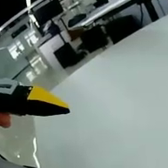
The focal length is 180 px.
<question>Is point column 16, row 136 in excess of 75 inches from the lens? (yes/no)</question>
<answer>yes</answer>
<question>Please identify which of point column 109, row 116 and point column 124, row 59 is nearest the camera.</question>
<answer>point column 109, row 116</answer>
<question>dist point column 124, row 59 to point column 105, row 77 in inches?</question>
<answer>2.7 inches</answer>
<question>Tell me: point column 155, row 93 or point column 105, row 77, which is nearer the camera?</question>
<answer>point column 155, row 93</answer>
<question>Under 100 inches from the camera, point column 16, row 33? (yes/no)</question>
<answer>no</answer>
